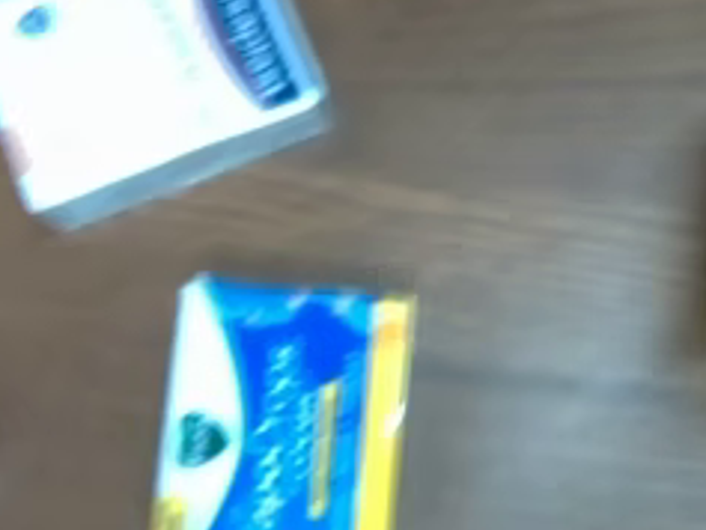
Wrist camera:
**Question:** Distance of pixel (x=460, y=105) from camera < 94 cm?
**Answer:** Yes.

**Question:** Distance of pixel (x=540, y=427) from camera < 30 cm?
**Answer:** No.

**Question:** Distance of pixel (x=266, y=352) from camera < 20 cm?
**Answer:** No.

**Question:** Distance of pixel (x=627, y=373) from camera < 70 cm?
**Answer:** Yes.

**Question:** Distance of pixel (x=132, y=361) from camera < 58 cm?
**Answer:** Yes.

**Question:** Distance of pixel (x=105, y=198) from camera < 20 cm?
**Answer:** No.

